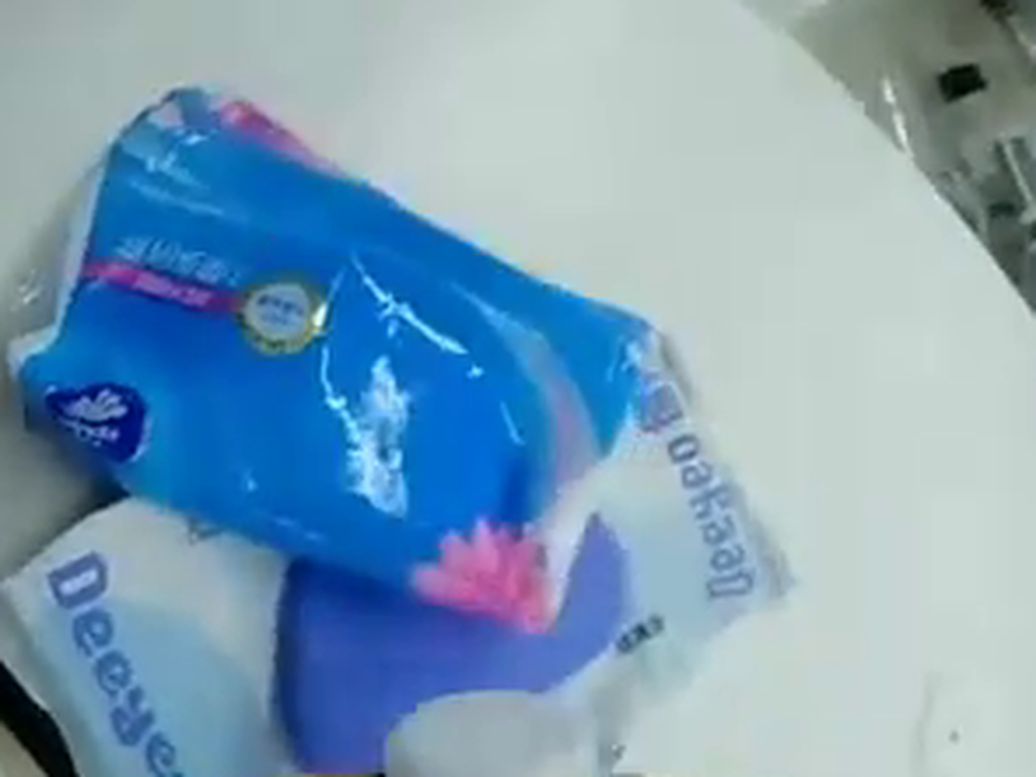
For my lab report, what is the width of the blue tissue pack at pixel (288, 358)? I'd say 7.4 cm.
